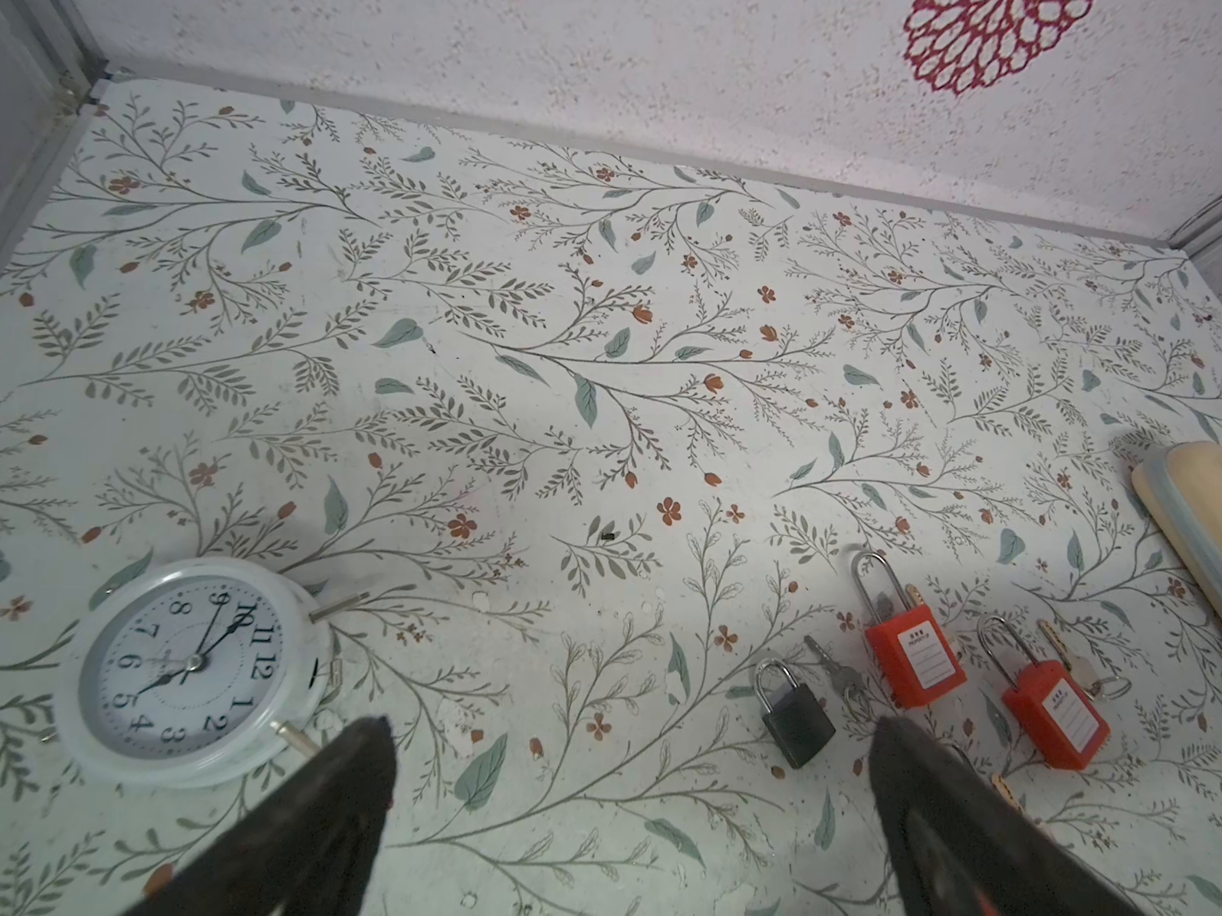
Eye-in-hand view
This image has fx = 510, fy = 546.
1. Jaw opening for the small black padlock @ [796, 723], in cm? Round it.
3 cm
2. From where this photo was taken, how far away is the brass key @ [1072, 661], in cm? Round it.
35 cm
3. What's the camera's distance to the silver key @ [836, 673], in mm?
310 mm
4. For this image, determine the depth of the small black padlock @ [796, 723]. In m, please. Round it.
0.28 m
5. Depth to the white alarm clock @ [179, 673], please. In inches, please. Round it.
8 in
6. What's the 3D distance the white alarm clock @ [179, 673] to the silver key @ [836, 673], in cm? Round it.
33 cm
